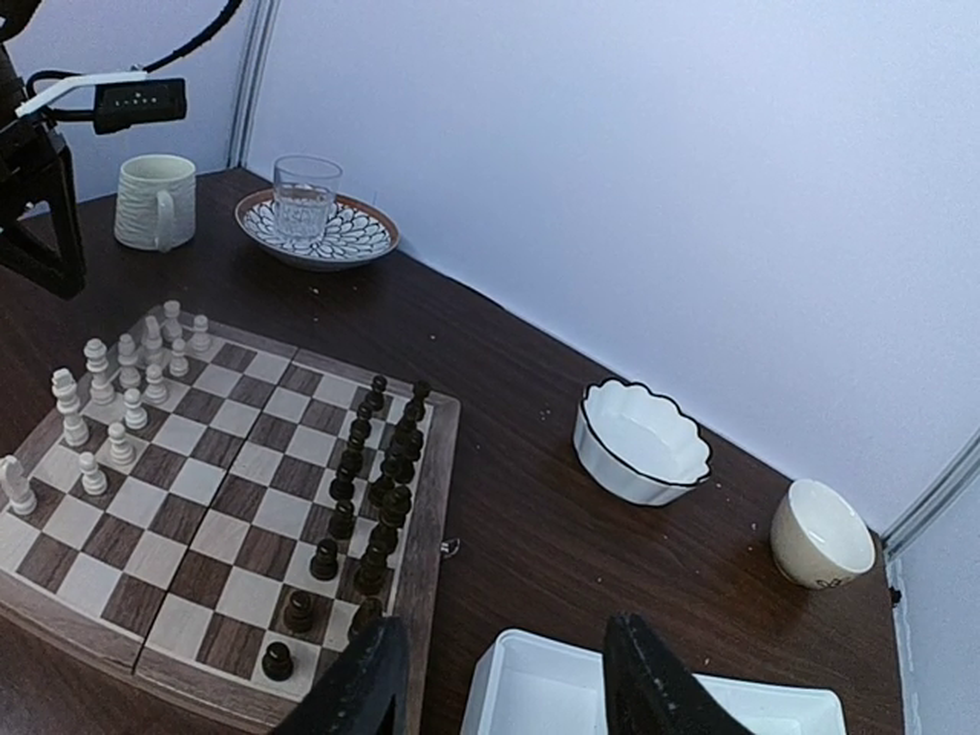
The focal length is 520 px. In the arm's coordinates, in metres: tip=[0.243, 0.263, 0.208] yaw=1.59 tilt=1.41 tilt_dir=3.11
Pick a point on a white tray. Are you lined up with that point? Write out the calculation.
White tray: pixel (536, 685)
Where the gripper would land if it went straight down: below the image
Gap right in the image ≈ 0.084 m
Gap up in the image ≈ 0.072 m
Image right, in the arm's axes = (cos(yaw), sin(yaw)) = (cos(1.59), sin(1.59)) = (-0.019, 1.000)
Image up, in the arm's axes = (-sin(yaw), cos(yaw)) = (-1.000, -0.019)
Move = gap right × image right + gap up × image up = 0.084 × (-0.019, 1.000) + 0.072 × (-1.000, -0.019) = (-0.074, 0.083) m
Goal = tip + move = (0.243, 0.263) + (-0.074, 0.083) = (0.169, 0.346) m
Distance to move = √((-0.074)² + 0.083²) = 0.111 m
Lined up (within 0.02 m)? 0.111 ≥ 0.02, so no
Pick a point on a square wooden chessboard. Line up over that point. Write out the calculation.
Square wooden chessboard: pixel (161, 578)
Where the gripper would land if it went straight down: below the image
Gap right in the image ≈ -0.137 m
Gap up in the image ≈ 0.074 m
Image right, in the arm's axes = (cos(yaw), sin(yaw)) = (cos(1.59), sin(1.59)) = (-0.019, 1.000)
Image up, in the arm's axes = (-sin(yaw), cos(yaw)) = (-1.000, -0.019)
Move = gap right × image right + gap up × image up = -0.137 × (-0.019, 1.000) + 0.074 × (-1.000, -0.019) = (-0.071, -0.138) m
Goal = tip + move = (0.243, 0.263) + (-0.071, -0.138) = (0.172, 0.125) m
Distance to move = √((-0.071)² + (-0.138)²) = 0.155 m
Lined up before the move (within 0.02 m)? 0.155 ≥ 0.02, so no
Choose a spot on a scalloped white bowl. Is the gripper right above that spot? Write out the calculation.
Scalloped white bowl: pixel (637, 444)
Where the gripper would land if it went straight down: below the image
Gap right in the image ≈ 0.203 m
Gap up in the image ≈ 0.325 m
Image right, in the arm's axes = (cos(yaw), sin(yaw)) = (cos(1.59), sin(1.59)) = (-0.019, 1.000)
Image up, in the arm's axes = (-sin(yaw), cos(yaw)) = (-1.000, -0.019)
Move = gap right × image right + gap up × image up = 0.203 × (-0.019, 1.000) + 0.325 × (-1.000, -0.019) = (-0.329, 0.197) m
Goal = tip + move = (0.243, 0.263) + (-0.329, 0.197) = (-0.086, 0.460) m
Distance to move = √((-0.329)² + 0.197²) = 0.383 m
Lined up (within 0.02 m)? 0.383 ≥ 0.02, so no
